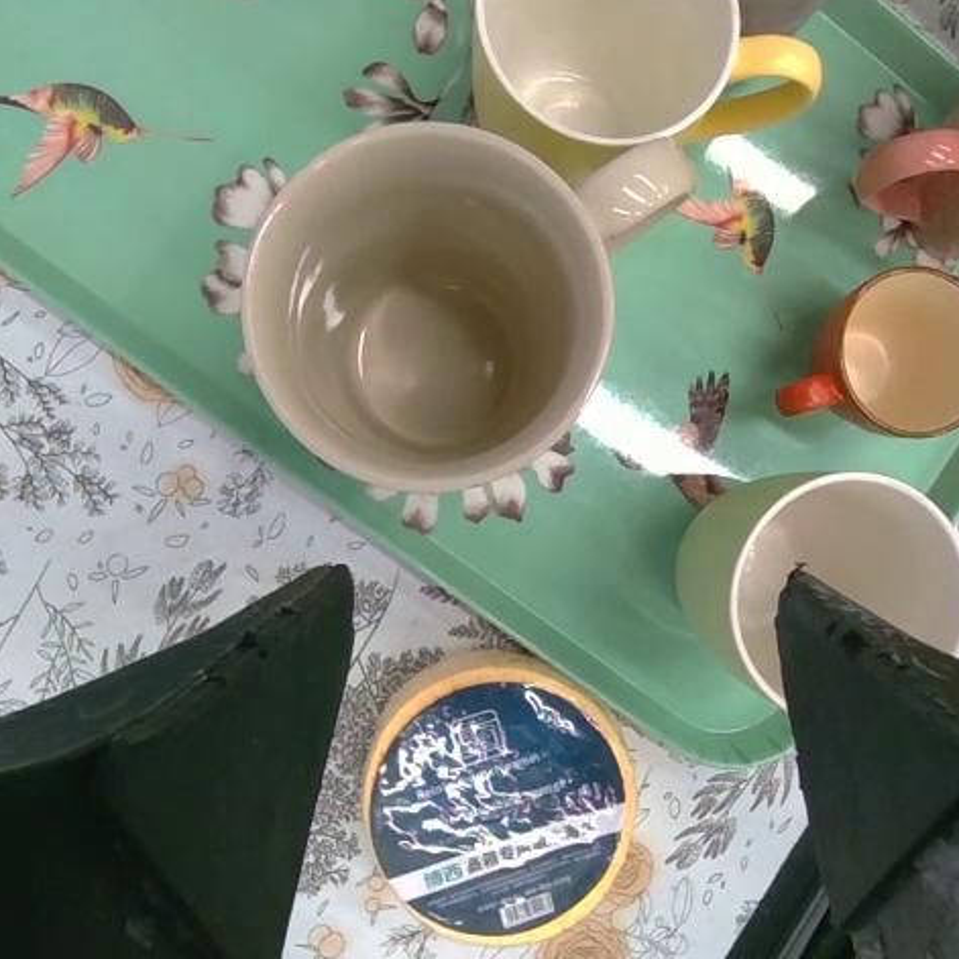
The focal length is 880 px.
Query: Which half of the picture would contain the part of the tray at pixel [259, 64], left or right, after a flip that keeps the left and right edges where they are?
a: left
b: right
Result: a: left
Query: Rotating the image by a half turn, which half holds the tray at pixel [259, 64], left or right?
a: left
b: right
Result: b: right
